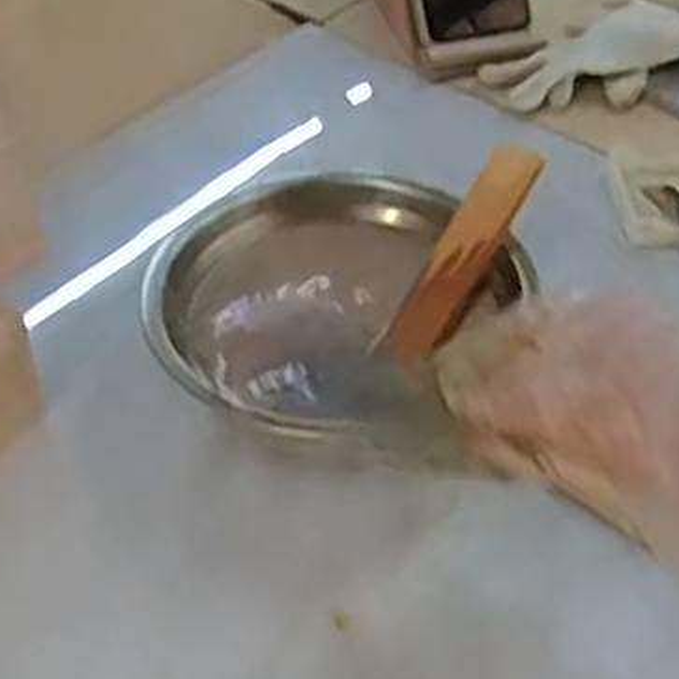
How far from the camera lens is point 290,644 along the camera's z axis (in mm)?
499

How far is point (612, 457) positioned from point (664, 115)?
449mm

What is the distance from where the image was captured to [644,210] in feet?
2.257

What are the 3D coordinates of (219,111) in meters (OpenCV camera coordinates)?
(-0.072, -0.139, 0.756)

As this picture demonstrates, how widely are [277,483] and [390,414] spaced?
0.483 feet

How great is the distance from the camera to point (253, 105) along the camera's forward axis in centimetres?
76.2

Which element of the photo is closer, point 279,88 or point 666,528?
point 666,528

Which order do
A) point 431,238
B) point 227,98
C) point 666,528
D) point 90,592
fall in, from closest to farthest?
point 666,528 < point 90,592 < point 431,238 < point 227,98

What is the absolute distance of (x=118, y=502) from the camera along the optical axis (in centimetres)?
54.9

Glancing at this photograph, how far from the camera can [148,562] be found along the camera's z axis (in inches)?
20.76

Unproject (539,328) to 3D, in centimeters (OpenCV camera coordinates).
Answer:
(6.9, -0.4, 41.5)

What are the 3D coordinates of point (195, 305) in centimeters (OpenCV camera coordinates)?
(-6.4, -1.5, 56.4)

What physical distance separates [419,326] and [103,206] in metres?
0.244

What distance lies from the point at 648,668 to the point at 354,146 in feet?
1.249

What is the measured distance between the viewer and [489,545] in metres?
0.527

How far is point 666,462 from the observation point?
1.227 ft

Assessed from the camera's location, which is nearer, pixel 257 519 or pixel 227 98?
pixel 257 519

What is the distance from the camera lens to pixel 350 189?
612 millimetres

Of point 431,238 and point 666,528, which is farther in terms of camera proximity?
point 431,238

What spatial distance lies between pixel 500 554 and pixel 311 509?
0.085 metres

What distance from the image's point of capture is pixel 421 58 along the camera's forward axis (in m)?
0.824

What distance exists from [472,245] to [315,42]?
0.293m

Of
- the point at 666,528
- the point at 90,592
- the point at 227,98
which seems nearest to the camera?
the point at 666,528
